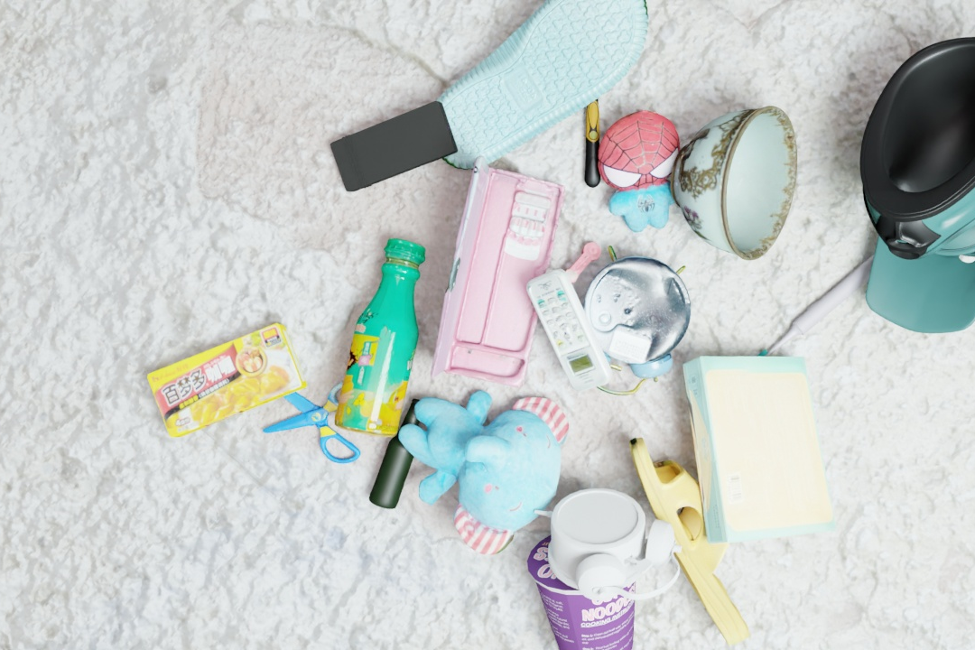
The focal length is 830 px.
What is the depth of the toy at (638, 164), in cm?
90.9
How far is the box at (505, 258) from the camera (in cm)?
87.6
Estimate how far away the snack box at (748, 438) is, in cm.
89.0
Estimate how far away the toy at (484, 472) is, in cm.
88.8
